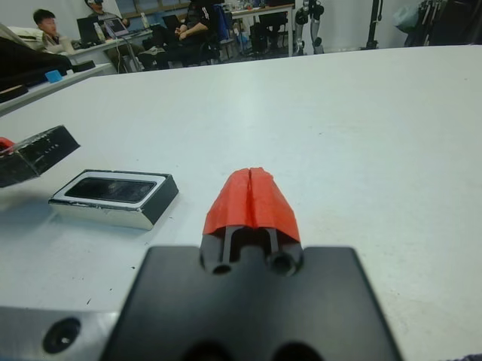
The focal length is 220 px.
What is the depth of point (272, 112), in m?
0.30
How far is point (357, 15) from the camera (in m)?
2.14
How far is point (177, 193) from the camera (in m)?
0.21
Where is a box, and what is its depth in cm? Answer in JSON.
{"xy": [97, 214], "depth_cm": 18.7}
